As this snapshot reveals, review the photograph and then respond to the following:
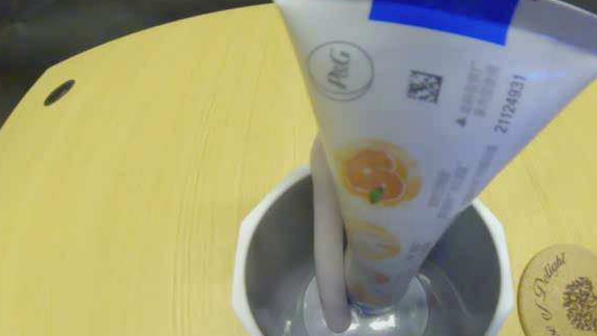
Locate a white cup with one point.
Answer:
[258,268]

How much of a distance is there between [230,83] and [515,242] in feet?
0.906

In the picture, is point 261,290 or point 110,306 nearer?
point 261,290

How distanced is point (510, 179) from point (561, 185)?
53 mm

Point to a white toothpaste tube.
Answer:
(427, 111)

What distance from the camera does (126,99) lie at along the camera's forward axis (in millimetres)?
310

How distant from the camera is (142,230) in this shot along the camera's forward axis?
0.217 meters

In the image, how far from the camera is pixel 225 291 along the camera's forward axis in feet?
0.604

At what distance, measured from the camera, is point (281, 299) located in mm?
112

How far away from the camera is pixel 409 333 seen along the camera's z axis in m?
0.117

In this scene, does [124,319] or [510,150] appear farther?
[124,319]

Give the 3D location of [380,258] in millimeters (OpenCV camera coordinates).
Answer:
(22, 27, 82)

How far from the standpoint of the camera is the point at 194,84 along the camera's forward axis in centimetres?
30.4

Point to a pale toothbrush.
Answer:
[330, 247]

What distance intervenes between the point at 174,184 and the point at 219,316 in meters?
0.113

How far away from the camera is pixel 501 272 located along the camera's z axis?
0.075m

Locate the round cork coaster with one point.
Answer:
[569, 305]

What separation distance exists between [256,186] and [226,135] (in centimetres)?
6.1

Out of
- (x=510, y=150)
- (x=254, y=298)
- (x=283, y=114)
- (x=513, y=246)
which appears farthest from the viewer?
(x=283, y=114)

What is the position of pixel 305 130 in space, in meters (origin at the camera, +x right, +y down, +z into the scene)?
(0.004, -0.032, 0.249)

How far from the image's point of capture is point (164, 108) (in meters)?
0.289

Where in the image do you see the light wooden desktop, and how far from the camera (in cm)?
[106, 255], 21.0 cm
